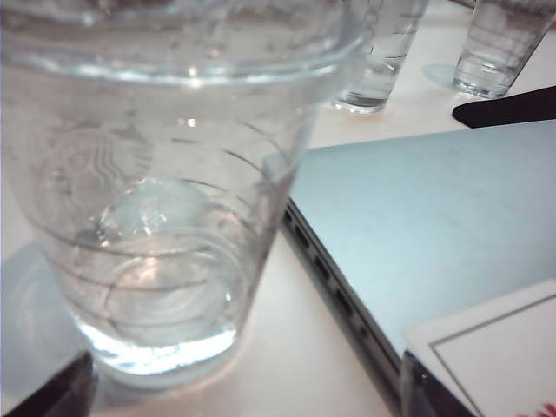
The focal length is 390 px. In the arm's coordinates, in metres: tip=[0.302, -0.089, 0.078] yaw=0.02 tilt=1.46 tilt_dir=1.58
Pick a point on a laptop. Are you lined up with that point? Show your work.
Laptop: pixel (417, 226)
Where the gripper would land if lowered straight down: below the image
Offset right in the image ≈ 0.083 m
Offset up in the image ≈ 0.111 m
Image right, in the arm's axes = (cos(yaw), sin(yaw)) = (cos(0.02), sin(0.02)) = (1.000, 0.020)
Image up, in the arm's axes = (-sin(yaw), cos(yaw)) = (-0.020, 1.000)
Move = offset right · image right + offset up · image up = 0.083 · (1.000, 0.020) + 0.111 · (-0.020, 1.000) = (0.081, 0.113) m
Goal = tip + move = (0.302, -0.089) + (0.081, 0.113) = (0.383, 0.024) m
Length of the move = √(0.081² + 0.113²) = 0.139 m
Lined up (within 0.02 m)? 0.139 ≥ 0.02, so no
